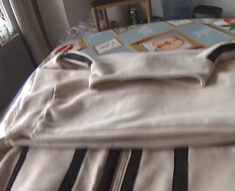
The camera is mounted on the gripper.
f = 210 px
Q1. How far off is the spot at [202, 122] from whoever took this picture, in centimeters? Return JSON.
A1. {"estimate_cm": 22.0}

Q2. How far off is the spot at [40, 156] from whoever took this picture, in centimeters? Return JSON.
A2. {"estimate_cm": 27.8}

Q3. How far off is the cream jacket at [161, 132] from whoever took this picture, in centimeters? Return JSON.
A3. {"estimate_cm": 22.4}

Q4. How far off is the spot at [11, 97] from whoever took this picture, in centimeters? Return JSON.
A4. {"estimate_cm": 136.9}

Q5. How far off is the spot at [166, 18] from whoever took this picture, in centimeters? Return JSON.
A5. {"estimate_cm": 168.5}

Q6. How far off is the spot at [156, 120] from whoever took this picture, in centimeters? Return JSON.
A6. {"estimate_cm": 24.1}

